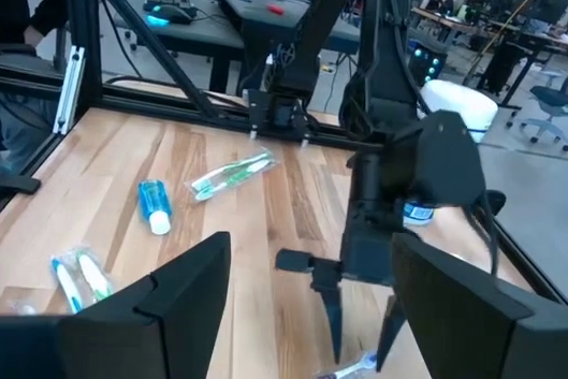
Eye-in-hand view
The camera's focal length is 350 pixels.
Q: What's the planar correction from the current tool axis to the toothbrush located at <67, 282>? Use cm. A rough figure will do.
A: left 22 cm, then down 16 cm
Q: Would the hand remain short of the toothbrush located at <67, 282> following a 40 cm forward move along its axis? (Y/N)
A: N
